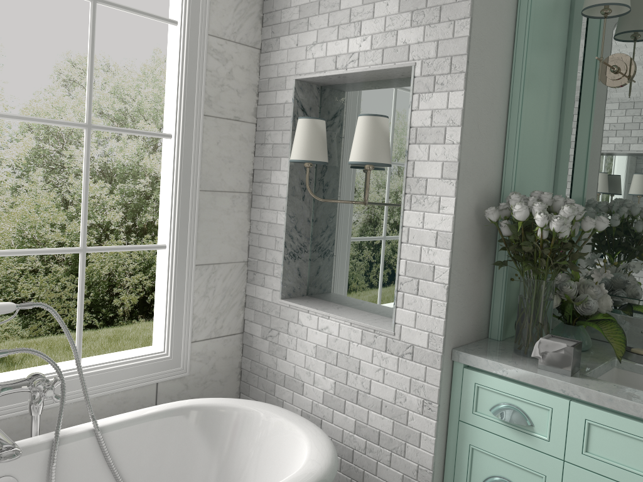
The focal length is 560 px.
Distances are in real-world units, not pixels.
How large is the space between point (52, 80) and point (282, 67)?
17.6ft

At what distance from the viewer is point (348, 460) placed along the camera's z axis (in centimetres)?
247

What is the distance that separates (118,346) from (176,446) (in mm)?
6128

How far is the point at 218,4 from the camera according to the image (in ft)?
8.80

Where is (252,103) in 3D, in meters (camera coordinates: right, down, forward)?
(-0.36, -0.59, 2.89)

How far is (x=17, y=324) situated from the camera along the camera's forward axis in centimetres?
696

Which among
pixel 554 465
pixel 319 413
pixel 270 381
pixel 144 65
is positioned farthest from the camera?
pixel 144 65

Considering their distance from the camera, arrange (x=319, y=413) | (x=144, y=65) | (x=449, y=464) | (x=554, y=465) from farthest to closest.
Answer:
(x=144, y=65), (x=319, y=413), (x=449, y=464), (x=554, y=465)

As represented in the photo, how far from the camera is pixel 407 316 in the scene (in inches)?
88.7

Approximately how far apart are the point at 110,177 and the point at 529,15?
21.5 feet

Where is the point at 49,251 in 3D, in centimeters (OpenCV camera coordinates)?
(-110, 14, 225)

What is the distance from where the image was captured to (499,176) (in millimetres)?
2346

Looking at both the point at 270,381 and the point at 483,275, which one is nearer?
the point at 483,275

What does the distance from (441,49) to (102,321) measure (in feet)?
22.8

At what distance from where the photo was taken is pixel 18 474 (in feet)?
6.35

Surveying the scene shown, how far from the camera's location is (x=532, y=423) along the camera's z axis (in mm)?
1979

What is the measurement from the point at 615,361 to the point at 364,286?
109 centimetres

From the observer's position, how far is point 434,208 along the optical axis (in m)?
2.16

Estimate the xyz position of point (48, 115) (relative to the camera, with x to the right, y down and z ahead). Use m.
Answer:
(-3.43, -1.29, 6.99)

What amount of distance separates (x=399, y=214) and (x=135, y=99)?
20.6 ft

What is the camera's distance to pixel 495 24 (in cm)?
220

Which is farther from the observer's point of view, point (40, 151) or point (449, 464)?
point (40, 151)

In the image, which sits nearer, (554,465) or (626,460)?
(626,460)
